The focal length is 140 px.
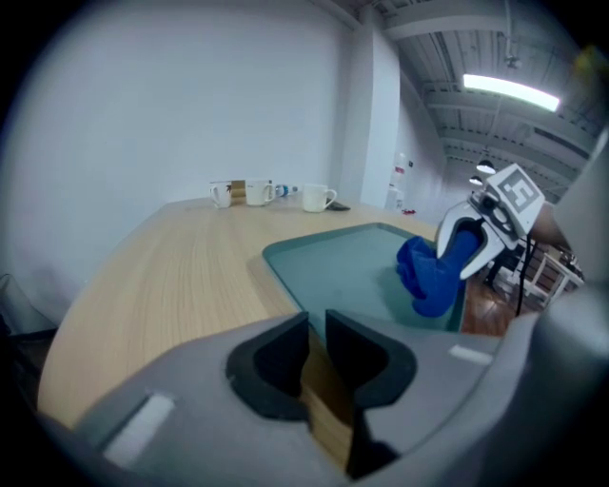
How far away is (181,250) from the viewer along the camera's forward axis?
0.20 m

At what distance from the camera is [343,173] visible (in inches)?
45.06

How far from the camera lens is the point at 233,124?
23.95 inches

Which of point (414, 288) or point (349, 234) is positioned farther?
point (349, 234)

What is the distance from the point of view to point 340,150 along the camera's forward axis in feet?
3.53

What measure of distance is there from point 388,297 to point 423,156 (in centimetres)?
337.0

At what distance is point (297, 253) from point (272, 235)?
0.09 meters

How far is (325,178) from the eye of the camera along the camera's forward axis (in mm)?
1114

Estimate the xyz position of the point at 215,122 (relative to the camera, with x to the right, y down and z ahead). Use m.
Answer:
(-0.503, -0.644, 0.550)

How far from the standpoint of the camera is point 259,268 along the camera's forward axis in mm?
186

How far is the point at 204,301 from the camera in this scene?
0.12m

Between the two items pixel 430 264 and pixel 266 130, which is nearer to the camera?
pixel 430 264

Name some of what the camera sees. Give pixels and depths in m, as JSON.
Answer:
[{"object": "cloth", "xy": [429, 281], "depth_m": 0.130}]

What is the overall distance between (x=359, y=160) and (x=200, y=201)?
1117mm

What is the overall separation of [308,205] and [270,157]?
0.60m

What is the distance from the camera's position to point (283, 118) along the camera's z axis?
739 millimetres

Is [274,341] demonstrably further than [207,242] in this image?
No

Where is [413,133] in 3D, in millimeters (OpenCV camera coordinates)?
(1705, -1779, 1693)
